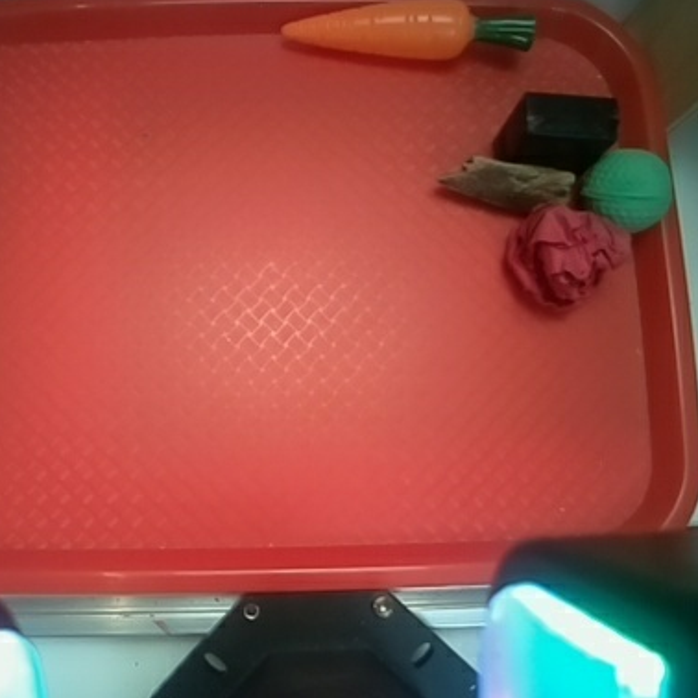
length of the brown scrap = 6.7cm
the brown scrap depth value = 29.5cm
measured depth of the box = 27.3cm
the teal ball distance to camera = 27.6cm
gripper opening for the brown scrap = 2.2cm
